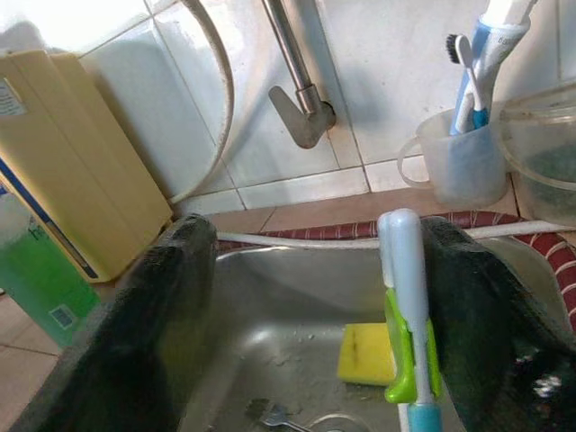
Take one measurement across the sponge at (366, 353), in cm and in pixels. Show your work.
True size: about 6.7 cm
Edge pixels: (366, 323), (366, 383)
Apparent size = 383 - 323 = 60 px
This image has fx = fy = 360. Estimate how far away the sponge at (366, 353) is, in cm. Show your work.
Distance = focal length * true size / apparent size = 360 * 6.7 / 60 = 40.2 cm
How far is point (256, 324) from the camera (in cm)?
50.2
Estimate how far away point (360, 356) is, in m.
0.41
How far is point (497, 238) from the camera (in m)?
0.31
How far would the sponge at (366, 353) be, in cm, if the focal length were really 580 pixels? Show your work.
Distance = focal length * true size / apparent size = 580 * 6.7 / 60 = 64.8 cm
